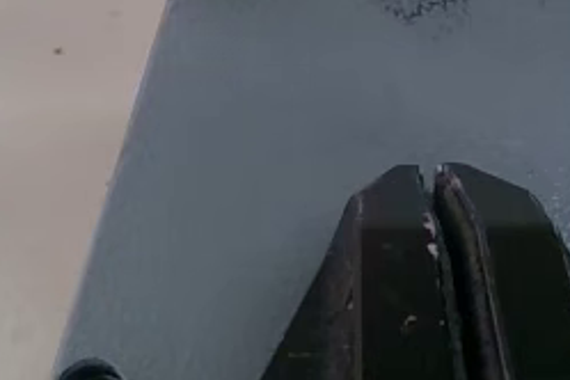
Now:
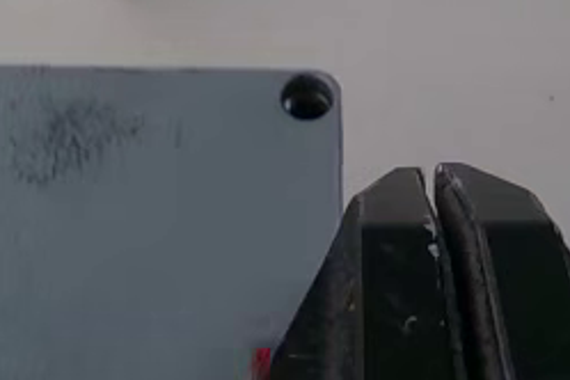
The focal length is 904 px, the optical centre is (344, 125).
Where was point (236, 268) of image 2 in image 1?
out of view
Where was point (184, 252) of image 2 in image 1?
[554, 105]
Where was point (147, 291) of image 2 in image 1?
[518, 137]
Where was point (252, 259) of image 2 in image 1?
out of view
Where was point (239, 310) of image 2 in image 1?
out of view
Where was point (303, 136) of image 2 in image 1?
out of view
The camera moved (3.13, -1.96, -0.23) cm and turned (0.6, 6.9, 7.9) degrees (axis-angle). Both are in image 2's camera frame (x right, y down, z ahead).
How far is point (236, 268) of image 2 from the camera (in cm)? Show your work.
Match in image 1: out of view, so can't triangulate
Depth by eye ~ 11.1 cm
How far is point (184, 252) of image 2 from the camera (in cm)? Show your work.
Match in image 1: (554, 105)
Lens distortion: small
Without the rotation = (554, 105) rotated by (-0.6, -6.9, -7.9) degrees = (438, 94)
Parallax in x = 438 - 184 = 254 px
Pixels from centre = 438 - 344 = 94 px
Depth = (focal length * move right - pixels from centre * move ahead) / parallax = (904 * 3.13 - 94 * (-0.23)) / 254 = (2829.52 - (-21.62)) / 254 = 2851.14 / 254 = 11.2 cm
